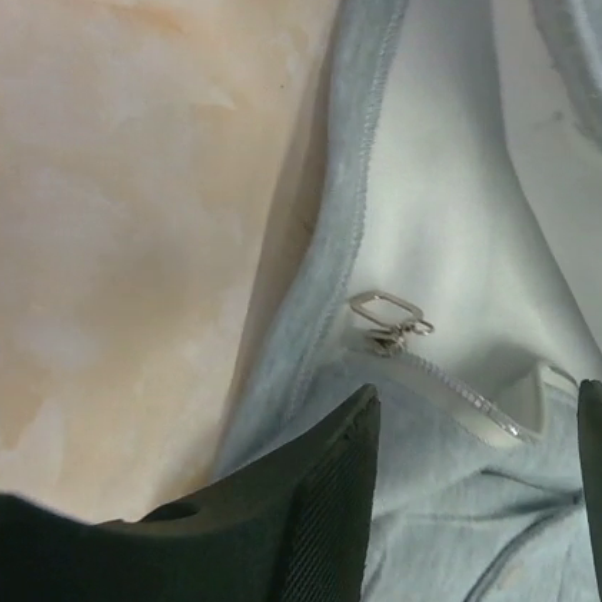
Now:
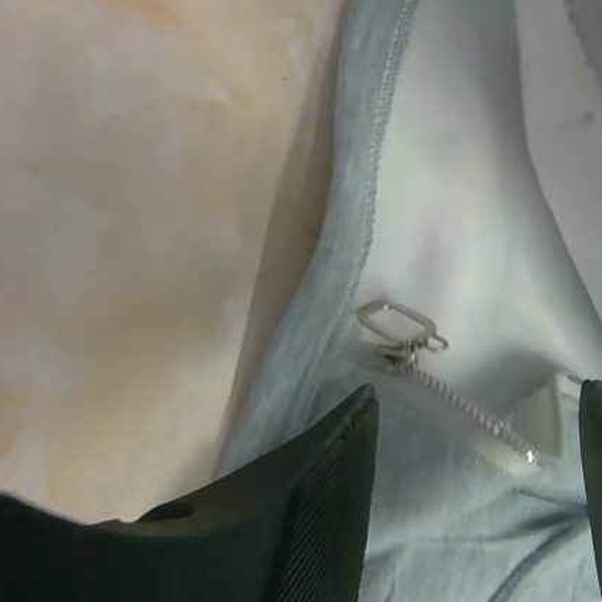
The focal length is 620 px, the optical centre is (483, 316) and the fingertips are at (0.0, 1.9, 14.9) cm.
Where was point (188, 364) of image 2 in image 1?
[194, 345]
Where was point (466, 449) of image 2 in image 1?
[451, 421]
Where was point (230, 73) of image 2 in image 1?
[233, 82]
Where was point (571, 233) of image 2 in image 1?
[550, 230]
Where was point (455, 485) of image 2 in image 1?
[440, 455]
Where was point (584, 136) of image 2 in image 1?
[555, 134]
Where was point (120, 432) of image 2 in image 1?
[133, 407]
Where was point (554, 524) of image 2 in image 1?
[540, 509]
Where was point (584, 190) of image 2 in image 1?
[559, 187]
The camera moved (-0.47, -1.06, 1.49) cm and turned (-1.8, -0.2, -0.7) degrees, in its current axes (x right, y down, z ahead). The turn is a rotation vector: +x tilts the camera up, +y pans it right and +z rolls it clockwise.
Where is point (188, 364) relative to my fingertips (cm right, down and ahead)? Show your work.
Match in image 1: (194, 345)
Lens distortion: small
Corrected for the turn = (194, 345) rotated by (1.8, 0.2, 0.7) degrees = (197, 322)
Parallax in y = 322 - 364 = -42 px
Pixels from centre = 322 - 316 = 6 px
Depth = (focal length * move down - pixels from centre * move ahead) / parallax = (620 * (-1.06) - 6 * 1.49) / (-42) = (-657.2 - 8.94) / (-42) = -666.14 / (-42) = 15.9 cm
Right of the camera = (x - centre x) * depth / focal length = (188 - 483) * 15.9 / 620 = -7.6 cm
Down from the camera = (y - centre y) * depth / focal length = (364 - 316) * 15.9 / 620 = 1.2 cm
Offset = (right, down, depth) - fingertips = (-7.6, 1.2, 15.9) - (0.0, 1.9, 14.9) = (-7.6, -0.7, 1.0) cm
Between the fingers? no
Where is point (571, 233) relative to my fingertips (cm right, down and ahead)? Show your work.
Match in image 1: (550, 230)
Lens distortion: small
Corrected for the turn = (550, 230) rotated by (1.8, 0.2, 0.7) degrees = (554, 211)
Parallax in y = 211 - 233 = -22 px
Pixels from centre = 211 - 316 = -105 px
Depth = (focal length * move down - pixels from centre * move ahead) / parallax = (620 * (-1.06) - (-105) * 1.49) / (-22) = (-657.2 - (-156.45)) / (-22) = -500.75 / (-22) = 22.8 cm
Right of the camera = (x - centre x) * depth / focal length = (571 - 483) * 22.8 / 620 = 3.2 cm
Down from the camera = (y - centre y) * depth / focal length = (233 - 316) * 22.8 / 620 = -3.1 cm
Offset = (right, down, depth) - fingertips = (3.2, -3.1, 22.8) - (0.0, 1.9, 14.9) = (3.2, -5.0, 7.9) cm
Between the fingers? no
